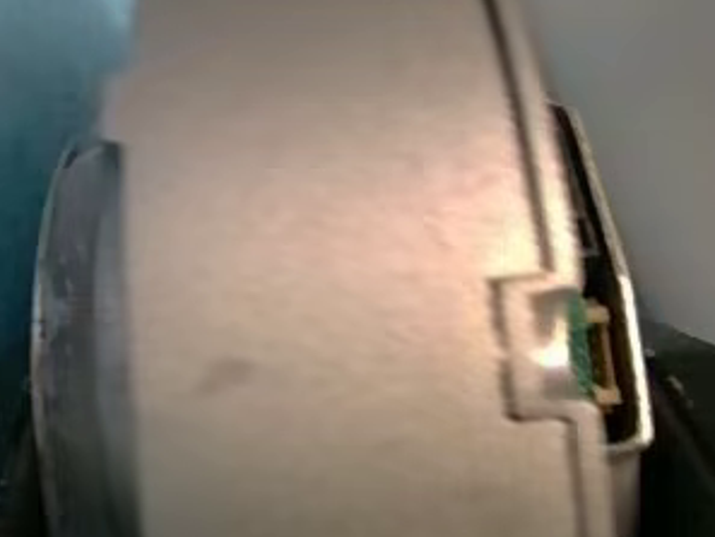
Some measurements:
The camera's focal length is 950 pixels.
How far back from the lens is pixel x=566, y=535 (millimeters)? 64 millimeters
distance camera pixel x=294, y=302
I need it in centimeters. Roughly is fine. 6 centimeters
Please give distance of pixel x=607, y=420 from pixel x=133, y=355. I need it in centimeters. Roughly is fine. 4 centimeters
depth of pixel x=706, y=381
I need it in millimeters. 81 millimeters
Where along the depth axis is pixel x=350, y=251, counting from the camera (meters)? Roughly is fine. 0.06 meters
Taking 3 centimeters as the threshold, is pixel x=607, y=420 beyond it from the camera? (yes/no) yes
